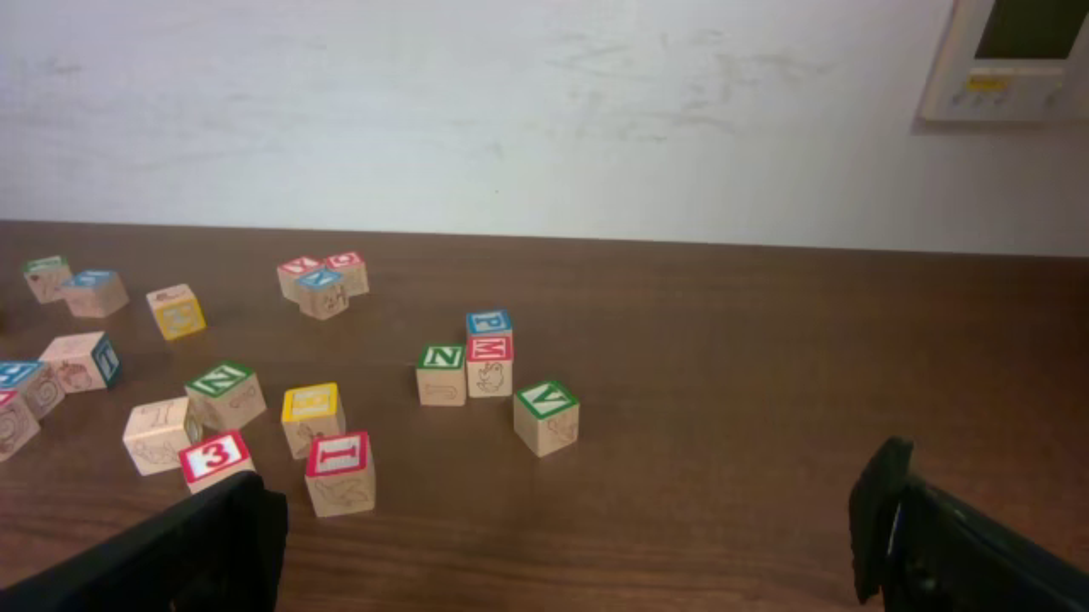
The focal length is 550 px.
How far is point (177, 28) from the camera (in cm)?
54.2
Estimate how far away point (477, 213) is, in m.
0.617
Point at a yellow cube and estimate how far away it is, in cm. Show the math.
Position in the image: (176, 306)
Endpoints: (168, 288), (185, 334)
Size in pixels = √((185 - 168)² + (334 - 288)²) = 49 px
True size ≈ 4.0 cm
Distance = focal length · true size / size in pixels = 550 · 4.0 / 49 = 44.9 cm
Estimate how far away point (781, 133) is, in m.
0.554
